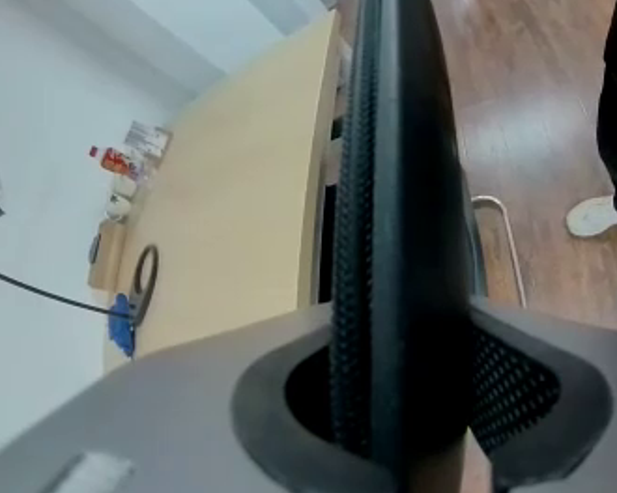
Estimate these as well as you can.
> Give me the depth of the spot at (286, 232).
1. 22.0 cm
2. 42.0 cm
2
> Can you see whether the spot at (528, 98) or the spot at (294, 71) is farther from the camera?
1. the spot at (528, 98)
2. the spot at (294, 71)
1
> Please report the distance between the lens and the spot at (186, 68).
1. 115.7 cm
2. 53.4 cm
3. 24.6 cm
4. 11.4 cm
1
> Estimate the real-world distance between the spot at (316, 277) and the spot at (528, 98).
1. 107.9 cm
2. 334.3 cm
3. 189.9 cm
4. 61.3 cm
1
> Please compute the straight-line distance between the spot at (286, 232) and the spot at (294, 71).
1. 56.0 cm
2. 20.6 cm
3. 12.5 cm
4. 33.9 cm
4
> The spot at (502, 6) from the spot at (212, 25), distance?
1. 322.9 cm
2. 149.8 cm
2
